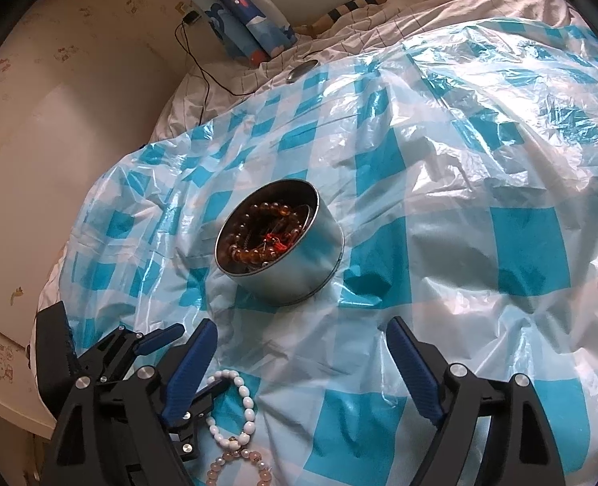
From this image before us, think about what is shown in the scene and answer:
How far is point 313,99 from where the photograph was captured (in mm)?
384

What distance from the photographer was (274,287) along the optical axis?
0.174 metres

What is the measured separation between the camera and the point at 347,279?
0.170 m

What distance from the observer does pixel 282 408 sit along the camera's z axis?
0.136 meters

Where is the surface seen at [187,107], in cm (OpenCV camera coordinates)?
(-35.6, -43.9, 64.2)

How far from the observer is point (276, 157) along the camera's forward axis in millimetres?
320

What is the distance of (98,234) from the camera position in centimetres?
35.8

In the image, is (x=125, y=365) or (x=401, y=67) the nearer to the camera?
(x=125, y=365)

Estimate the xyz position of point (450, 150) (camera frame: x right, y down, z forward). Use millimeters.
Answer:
(113, -72, 150)

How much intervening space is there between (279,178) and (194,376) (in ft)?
0.811

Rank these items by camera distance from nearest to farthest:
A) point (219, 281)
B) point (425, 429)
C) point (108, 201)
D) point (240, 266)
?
point (425, 429) → point (240, 266) → point (219, 281) → point (108, 201)

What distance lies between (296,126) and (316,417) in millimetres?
367

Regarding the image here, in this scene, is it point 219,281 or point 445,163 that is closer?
point 445,163

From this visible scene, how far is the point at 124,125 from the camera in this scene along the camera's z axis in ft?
2.350

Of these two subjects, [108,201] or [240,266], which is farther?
[108,201]

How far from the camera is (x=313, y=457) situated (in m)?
0.103

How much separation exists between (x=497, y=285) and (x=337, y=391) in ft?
0.380

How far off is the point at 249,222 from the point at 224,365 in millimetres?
134

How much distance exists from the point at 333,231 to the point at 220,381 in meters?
0.152

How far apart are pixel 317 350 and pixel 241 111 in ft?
1.969

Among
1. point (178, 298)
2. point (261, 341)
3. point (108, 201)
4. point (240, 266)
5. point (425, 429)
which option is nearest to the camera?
point (425, 429)

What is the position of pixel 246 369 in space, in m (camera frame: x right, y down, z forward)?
(-0.042, 0.099, 0.172)

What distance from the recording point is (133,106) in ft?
2.434
